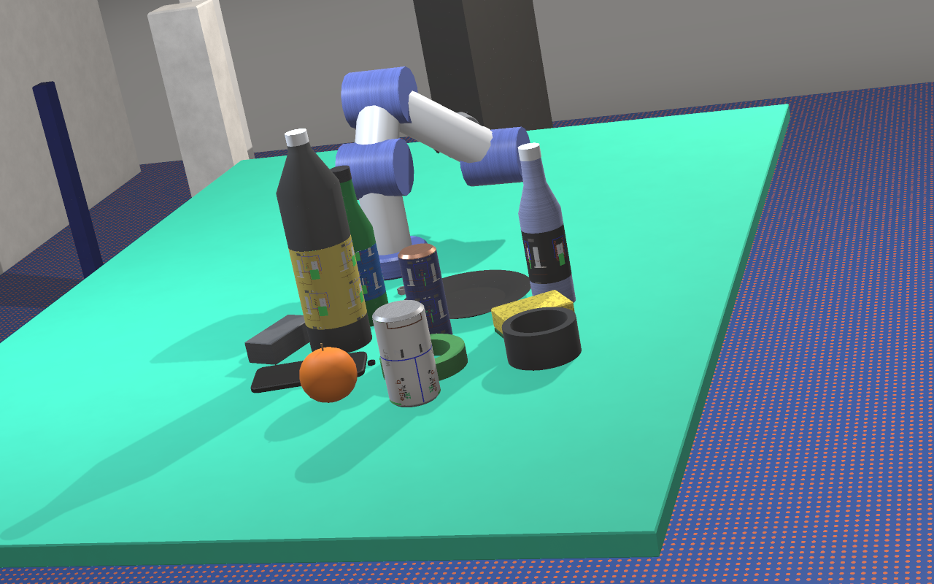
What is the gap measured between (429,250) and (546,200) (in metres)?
0.179

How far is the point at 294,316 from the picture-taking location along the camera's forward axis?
7.496ft

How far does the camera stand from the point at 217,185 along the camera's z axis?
3212 mm

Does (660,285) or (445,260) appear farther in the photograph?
(445,260)

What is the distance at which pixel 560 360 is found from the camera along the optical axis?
2023mm

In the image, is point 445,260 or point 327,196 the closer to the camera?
point 327,196

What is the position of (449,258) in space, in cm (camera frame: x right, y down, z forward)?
(-2.7, -5.4, 251.4)

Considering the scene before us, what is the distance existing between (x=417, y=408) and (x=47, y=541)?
18.52 inches

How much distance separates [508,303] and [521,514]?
0.549m

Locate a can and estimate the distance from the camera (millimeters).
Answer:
(406, 353), 1956 millimeters

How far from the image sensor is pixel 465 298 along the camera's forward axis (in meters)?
2.313

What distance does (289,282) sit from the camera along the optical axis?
2.543 m

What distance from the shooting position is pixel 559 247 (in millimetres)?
2191

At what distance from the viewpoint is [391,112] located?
8.062ft

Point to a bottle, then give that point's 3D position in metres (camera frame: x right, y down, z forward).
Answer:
(543, 228), at (0.105, -0.087, 2.176)

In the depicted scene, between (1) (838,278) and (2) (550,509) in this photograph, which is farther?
(1) (838,278)

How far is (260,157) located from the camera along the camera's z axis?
7.142 meters

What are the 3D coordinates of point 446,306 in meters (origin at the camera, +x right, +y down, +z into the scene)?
(-0.028, 0.020, 2.164)

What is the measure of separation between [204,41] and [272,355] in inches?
56.24
